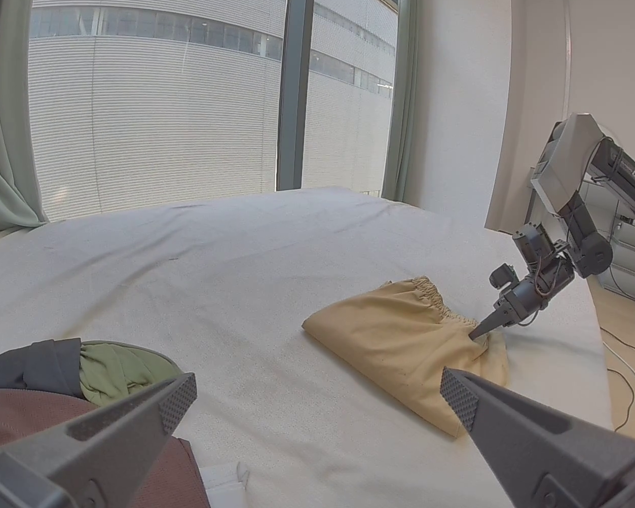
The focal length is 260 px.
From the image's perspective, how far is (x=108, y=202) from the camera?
936 mm

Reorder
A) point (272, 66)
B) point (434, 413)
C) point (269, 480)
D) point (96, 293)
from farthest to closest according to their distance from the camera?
1. point (272, 66)
2. point (96, 293)
3. point (434, 413)
4. point (269, 480)

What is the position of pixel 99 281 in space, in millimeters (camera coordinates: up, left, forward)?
(-57, 433, 430)

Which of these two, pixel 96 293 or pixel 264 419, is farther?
pixel 96 293

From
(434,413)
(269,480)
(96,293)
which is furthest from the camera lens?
(96,293)

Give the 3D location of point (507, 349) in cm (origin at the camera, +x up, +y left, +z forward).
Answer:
(-16.1, -31.5, 36.9)

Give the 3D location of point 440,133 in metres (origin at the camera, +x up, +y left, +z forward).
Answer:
(0.932, -0.957, 1.823)

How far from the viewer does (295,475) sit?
203mm

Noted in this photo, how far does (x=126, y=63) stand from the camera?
0.792 m

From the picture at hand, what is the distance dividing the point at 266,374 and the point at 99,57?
1304 mm

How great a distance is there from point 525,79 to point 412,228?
223.5 cm

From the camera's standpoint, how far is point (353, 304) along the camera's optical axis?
16.13 inches

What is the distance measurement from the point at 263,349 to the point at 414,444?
22.4 centimetres

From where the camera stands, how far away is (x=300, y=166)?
1.512 m

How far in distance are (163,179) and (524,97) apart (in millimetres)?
2874

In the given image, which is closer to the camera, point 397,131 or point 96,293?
point 96,293

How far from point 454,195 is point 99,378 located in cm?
220.8

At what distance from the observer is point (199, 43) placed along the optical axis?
0.971 m

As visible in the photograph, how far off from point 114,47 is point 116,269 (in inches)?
39.48

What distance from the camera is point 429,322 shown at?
1.307ft

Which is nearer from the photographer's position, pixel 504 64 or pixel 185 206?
pixel 185 206

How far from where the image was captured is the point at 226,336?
36.3 cm

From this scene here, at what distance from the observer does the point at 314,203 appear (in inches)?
47.25
